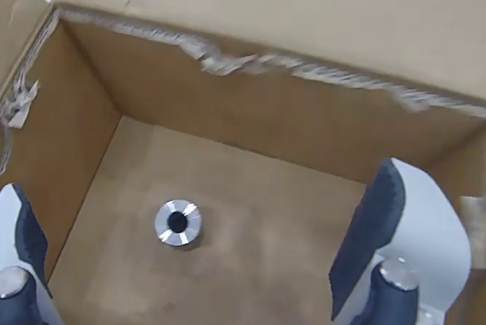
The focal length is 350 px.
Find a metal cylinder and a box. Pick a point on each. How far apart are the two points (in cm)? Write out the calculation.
Metal cylinder: pixel (179, 221), depth ≈ 30.5 cm
Box: pixel (243, 36), depth ≈ 22.3 cm
Gap across the image ≈ 14.5 cm
Depth gap = 30.5 − 22.3 = 8.2 cm
Distance = √(gap across the image² + depth gap²) = √(14.5² + 8.2²) = 16.7 cm
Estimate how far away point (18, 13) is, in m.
0.222
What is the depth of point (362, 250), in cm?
8.7
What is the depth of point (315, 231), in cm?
32.8
